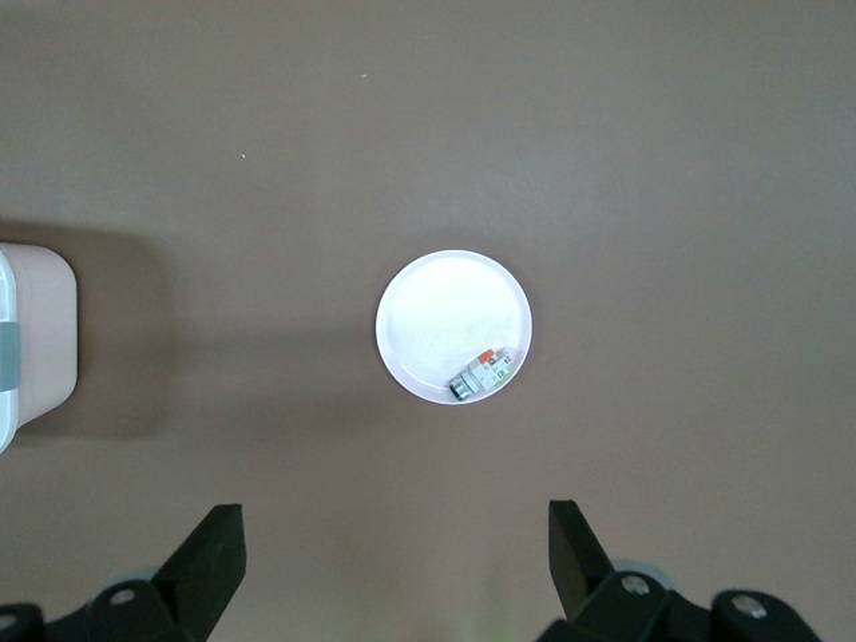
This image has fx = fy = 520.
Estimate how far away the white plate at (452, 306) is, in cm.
62.1
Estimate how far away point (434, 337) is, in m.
0.628
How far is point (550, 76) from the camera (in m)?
0.592
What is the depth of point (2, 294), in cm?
47.1
